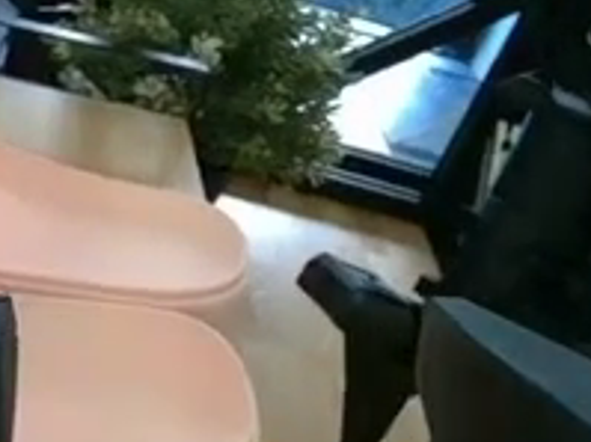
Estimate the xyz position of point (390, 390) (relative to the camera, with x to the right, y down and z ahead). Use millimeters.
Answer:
(42, 80, 480)

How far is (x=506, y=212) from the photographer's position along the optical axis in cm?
47.9

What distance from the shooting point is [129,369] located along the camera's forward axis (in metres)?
0.308

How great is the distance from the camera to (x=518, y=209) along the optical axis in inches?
18.73

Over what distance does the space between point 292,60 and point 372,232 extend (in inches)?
10.29

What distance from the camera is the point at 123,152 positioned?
463mm

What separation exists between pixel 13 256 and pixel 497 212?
0.817 feet

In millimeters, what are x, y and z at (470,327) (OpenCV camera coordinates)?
(16, 10, 97)

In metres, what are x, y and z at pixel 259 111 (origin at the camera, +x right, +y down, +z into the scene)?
(-0.023, -0.066, 0.580)

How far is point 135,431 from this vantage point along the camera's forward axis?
29.0cm

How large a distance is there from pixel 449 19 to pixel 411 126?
0.148 m

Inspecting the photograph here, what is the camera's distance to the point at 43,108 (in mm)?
466

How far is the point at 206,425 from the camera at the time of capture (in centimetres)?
30.5

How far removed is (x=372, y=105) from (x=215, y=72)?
37.7cm

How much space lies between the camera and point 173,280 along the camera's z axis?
1.162 ft

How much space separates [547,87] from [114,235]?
231 millimetres

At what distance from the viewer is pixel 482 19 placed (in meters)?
0.767
